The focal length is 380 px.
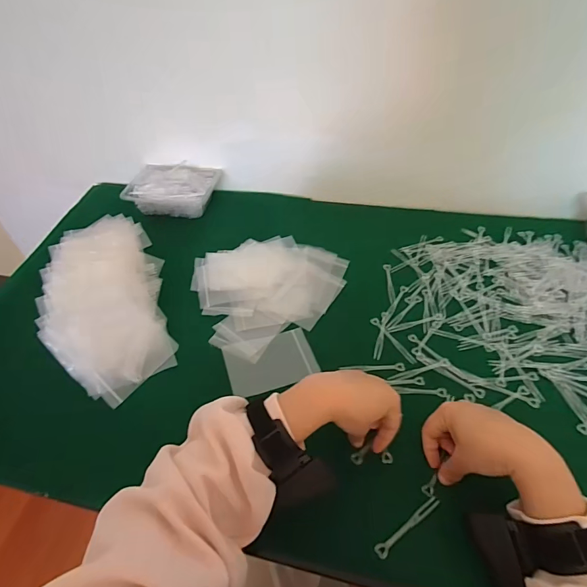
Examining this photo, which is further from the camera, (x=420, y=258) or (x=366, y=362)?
(x=420, y=258)

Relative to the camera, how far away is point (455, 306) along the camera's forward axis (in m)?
0.59

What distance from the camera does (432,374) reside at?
51.9cm

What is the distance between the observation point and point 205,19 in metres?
0.77

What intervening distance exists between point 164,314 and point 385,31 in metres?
0.76

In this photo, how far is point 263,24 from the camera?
79.1cm

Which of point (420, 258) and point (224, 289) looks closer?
point (224, 289)

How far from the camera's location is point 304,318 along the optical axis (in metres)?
0.57

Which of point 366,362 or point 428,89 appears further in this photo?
point 428,89

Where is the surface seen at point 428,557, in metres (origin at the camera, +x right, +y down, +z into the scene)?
(0.144, 0.288, 0.435)

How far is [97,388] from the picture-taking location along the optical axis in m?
0.47

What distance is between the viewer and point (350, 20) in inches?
32.66

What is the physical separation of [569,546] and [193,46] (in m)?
0.97

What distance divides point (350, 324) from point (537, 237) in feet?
1.25

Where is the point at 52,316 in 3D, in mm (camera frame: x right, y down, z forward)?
(-338, 32, 496)

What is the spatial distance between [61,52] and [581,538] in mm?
1055

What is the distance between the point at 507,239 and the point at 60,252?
0.75 m

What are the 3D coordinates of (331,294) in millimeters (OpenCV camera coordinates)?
(55, 1, 604)

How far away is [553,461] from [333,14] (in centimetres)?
88.0

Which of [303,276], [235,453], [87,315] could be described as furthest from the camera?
[303,276]

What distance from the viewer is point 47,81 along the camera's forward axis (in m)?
0.76

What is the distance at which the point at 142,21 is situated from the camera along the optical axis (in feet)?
2.39

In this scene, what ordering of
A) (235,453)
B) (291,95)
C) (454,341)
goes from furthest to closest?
(291,95)
(454,341)
(235,453)
